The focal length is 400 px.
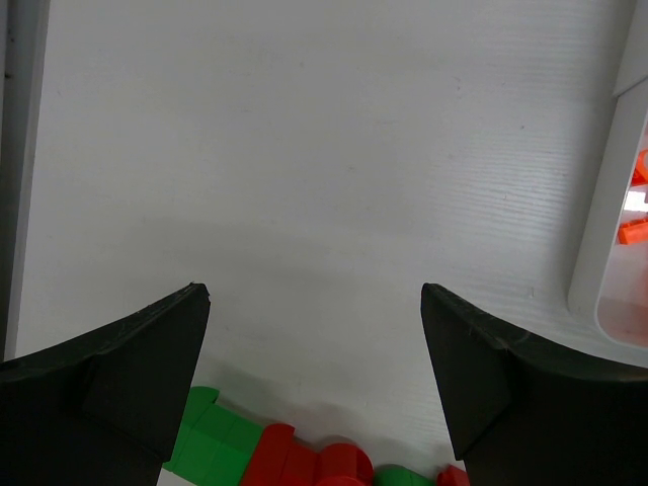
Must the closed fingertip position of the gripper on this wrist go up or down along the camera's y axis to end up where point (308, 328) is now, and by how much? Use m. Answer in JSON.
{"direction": "down", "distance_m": 0.037}

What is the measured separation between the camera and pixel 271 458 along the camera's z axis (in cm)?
23.0

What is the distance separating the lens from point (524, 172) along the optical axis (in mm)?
234

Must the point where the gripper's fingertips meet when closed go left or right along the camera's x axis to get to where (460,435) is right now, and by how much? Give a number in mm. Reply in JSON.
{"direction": "right", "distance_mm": 42}

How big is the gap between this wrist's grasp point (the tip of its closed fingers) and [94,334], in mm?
74

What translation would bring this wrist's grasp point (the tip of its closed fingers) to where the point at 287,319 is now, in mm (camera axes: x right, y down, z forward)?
(-21, 31, 118)

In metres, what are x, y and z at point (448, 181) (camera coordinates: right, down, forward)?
(0.074, -0.041, 0.243)

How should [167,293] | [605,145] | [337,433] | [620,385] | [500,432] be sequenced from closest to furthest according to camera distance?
[620,385], [500,432], [605,145], [337,433], [167,293]

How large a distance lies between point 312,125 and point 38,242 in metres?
0.234

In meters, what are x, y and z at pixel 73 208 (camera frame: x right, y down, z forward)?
(-0.193, -0.031, 0.299)

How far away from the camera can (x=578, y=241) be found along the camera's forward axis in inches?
9.04

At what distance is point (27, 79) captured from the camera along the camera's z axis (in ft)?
1.010

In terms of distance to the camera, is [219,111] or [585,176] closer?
[585,176]

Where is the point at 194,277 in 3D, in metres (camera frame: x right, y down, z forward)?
(-0.094, 0.021, 0.280)

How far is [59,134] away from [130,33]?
0.306ft

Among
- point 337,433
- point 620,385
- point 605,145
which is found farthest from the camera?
point 337,433

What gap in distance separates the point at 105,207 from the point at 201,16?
153 millimetres

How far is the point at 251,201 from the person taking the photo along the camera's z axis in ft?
0.884

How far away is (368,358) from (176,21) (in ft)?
0.877

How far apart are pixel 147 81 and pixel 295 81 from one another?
111mm

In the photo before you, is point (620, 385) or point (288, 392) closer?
point (620, 385)

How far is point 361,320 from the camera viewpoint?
0.257 metres

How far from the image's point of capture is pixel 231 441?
0.749ft

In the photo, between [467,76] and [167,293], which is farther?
[167,293]

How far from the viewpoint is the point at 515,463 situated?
76mm

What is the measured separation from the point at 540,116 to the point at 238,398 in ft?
0.872

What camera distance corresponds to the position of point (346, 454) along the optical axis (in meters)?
0.241
